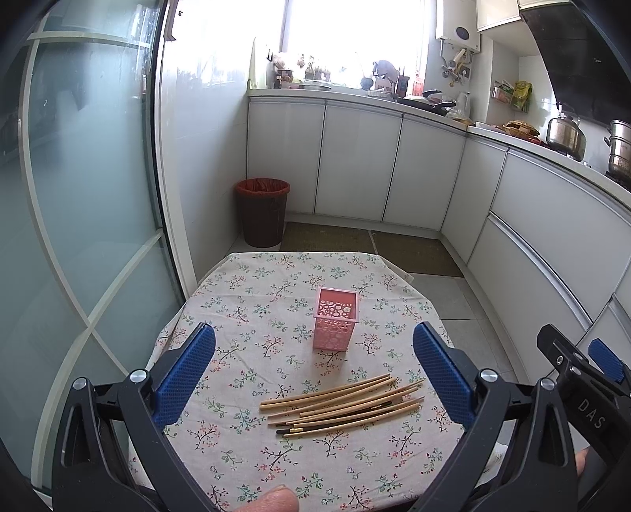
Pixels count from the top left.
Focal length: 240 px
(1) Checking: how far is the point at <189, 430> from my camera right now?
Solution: around 1 foot
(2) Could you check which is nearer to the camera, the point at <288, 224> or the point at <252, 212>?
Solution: the point at <252, 212>
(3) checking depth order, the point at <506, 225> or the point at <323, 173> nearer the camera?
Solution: the point at <506, 225>
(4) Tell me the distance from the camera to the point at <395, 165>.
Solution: around 4 feet
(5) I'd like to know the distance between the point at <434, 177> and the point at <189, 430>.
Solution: around 5 feet
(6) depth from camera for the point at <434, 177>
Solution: around 4 feet
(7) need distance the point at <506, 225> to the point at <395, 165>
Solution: around 2 feet
